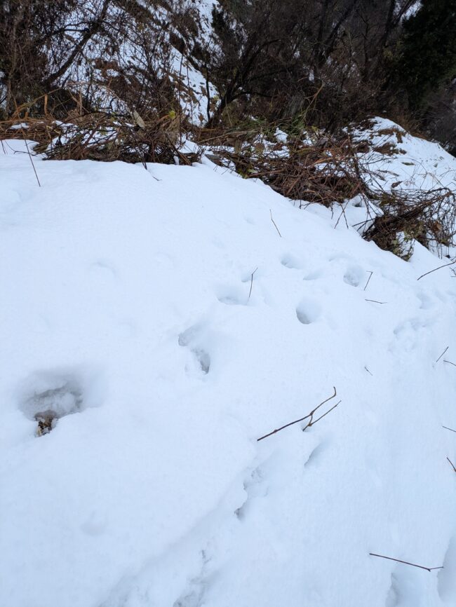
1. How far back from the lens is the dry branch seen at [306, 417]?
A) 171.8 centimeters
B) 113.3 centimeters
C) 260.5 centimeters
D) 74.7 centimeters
B)
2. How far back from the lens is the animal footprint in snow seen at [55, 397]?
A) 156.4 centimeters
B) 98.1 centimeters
B)
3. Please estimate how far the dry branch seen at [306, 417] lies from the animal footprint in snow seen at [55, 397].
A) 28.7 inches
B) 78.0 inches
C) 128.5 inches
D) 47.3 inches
A)
